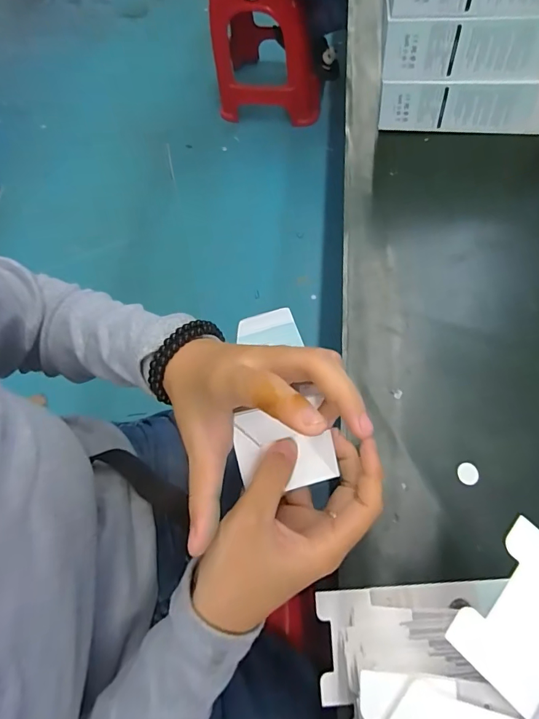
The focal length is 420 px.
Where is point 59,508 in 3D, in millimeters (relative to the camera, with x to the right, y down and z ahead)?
(-113, 77, 259)

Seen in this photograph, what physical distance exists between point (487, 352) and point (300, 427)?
244 millimetres

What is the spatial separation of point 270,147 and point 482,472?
4.841 ft

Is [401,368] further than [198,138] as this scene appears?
No

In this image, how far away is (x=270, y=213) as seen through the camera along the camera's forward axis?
1.626 metres

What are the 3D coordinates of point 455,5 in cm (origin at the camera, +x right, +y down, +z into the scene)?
(17.0, -32.3, 31.6)

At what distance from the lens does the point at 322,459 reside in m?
0.274

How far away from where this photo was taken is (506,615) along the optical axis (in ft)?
0.581

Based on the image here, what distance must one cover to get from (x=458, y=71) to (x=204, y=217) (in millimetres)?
1482

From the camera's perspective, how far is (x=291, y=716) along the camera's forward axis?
466 mm

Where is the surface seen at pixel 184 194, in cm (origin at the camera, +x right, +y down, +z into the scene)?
(-35.4, -70.7, 169.5)

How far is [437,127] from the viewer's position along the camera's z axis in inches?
16.69

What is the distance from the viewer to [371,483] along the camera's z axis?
0.829ft

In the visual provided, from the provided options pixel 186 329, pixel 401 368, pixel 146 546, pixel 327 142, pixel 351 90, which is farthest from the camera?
pixel 327 142

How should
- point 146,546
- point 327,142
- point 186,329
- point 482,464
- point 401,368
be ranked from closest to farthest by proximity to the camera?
point 186,329 → point 482,464 → point 401,368 → point 146,546 → point 327,142

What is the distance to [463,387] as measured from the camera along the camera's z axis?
0.339m

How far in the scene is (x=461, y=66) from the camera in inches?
14.24

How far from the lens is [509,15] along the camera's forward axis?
1.041 ft

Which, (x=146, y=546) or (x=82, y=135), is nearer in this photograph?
(x=146, y=546)

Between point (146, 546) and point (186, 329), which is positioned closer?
point (186, 329)

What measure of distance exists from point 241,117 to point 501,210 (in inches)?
54.43

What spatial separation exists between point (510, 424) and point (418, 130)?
0.335 m

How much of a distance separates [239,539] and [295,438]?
0.205 ft
